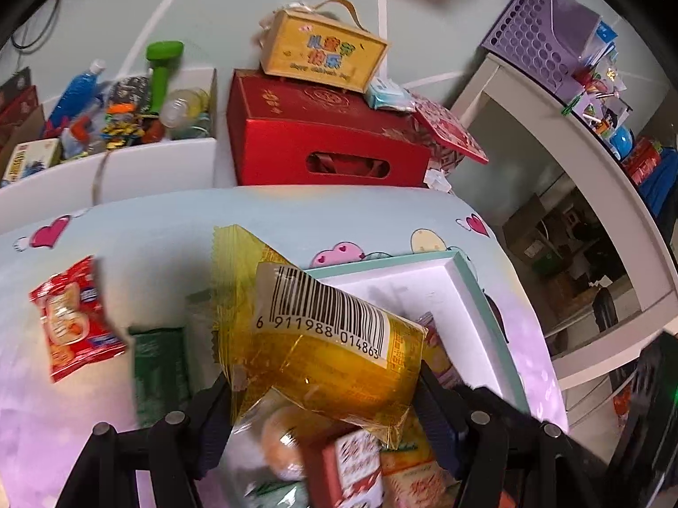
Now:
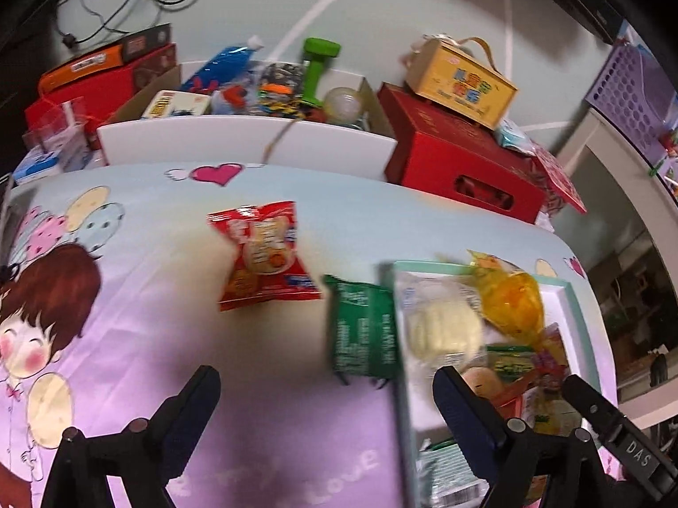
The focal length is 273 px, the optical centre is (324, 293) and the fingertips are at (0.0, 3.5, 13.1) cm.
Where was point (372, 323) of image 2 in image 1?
[164, 373]
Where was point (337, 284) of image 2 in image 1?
[135, 336]
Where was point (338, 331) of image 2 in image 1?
[136, 387]
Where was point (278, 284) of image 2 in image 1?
[87, 348]
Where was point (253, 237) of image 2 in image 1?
[50, 314]
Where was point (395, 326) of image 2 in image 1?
[187, 372]
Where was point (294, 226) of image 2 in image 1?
[91, 285]
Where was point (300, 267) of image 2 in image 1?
[99, 327]
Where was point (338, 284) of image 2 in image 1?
[135, 336]
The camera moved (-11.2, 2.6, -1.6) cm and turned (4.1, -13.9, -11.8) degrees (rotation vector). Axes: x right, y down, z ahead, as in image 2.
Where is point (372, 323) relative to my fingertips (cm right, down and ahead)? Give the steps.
In image 1: (164, 373)
Lens distortion: too large to triangulate
Estimated depth ≈ 19.0 cm
Right of the camera = (x − centre x) × depth / focal length = (372 − 324) × 19.0 / 273 = 3.3 cm
Down from the camera = (y − centre y) × depth / focal length = (323 − 293) × 19.0 / 273 = 2.1 cm
Offset = (right, down, depth) − fingertips = (3.3, 2.1, 19.0) − (0.0, 3.5, 13.1) = (3.3, -1.4, 5.9) cm
Between the fingers? no
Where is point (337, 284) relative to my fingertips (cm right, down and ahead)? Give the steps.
In image 1: (135, 336)
Lens distortion: too large to triangulate
Estimated depth ≈ 20.2 cm
Right of the camera = (x − centre x) × depth / focal length = (337 − 324) × 20.2 / 273 = 1.0 cm
Down from the camera = (y − centre y) × depth / focal length = (284 − 293) × 20.2 / 273 = -0.7 cm
Offset = (right, down, depth) − fingertips = (1.0, -0.7, 20.2) − (0.0, 3.5, 13.1) = (1.0, -4.2, 7.1) cm
Between the fingers? no
